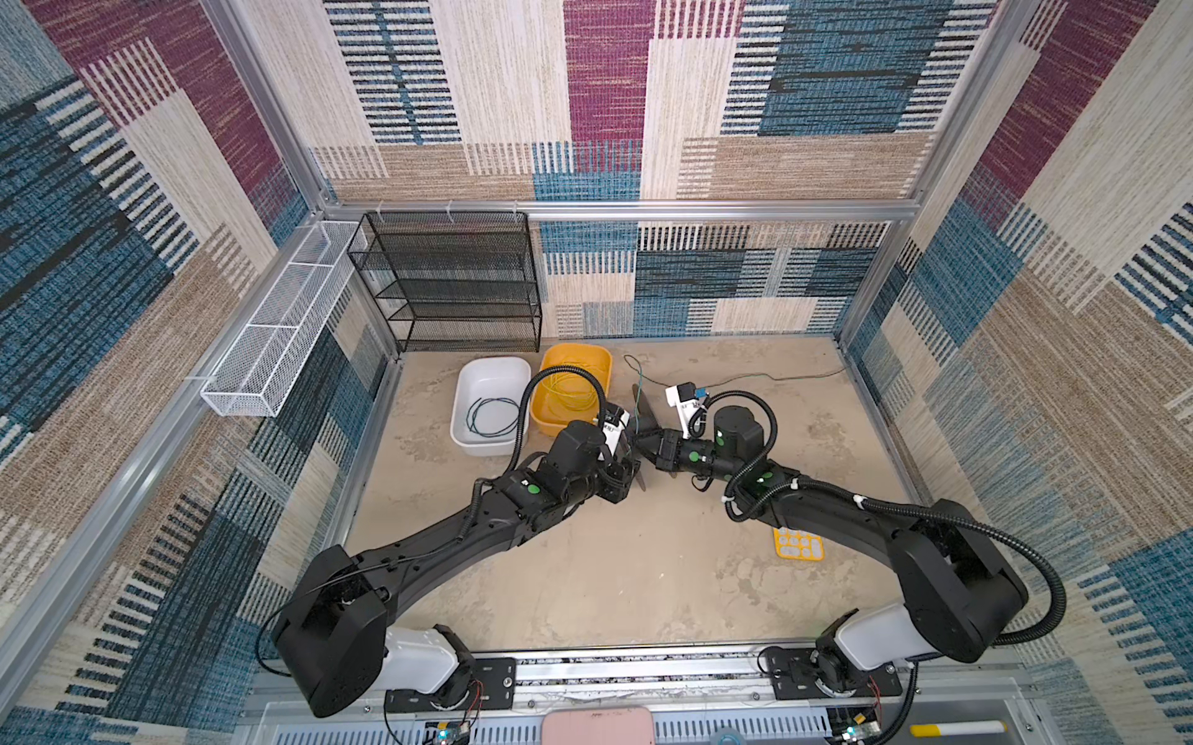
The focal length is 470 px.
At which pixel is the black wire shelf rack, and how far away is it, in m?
(445, 280), 1.123 m
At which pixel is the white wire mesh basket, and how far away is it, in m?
(253, 378), 0.710 m
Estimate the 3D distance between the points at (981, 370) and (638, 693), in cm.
80.2
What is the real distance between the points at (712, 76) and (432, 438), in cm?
89.0
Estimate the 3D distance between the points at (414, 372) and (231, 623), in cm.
62.5
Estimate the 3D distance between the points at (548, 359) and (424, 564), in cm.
70.8
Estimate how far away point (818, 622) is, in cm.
80.5
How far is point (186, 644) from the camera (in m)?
0.632
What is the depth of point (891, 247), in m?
1.055
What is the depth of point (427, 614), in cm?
81.7
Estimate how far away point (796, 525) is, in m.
0.619
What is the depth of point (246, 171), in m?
0.776
